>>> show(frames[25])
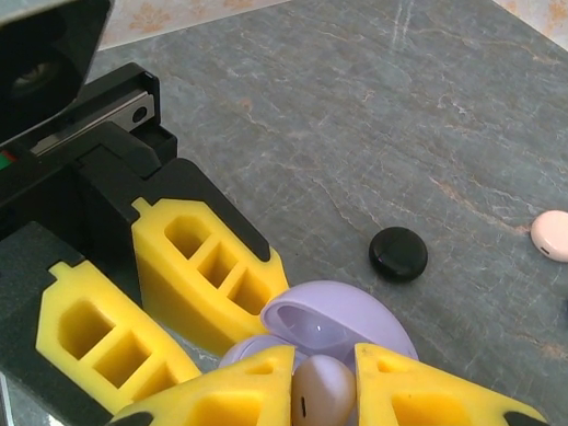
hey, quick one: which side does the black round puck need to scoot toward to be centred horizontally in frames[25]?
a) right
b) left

b

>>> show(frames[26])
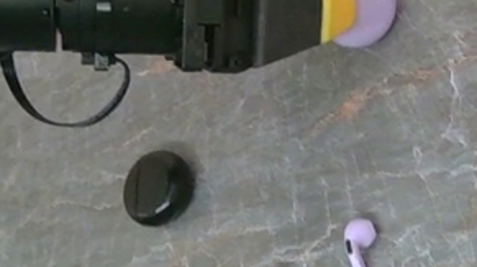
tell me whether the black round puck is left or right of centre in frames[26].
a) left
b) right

a

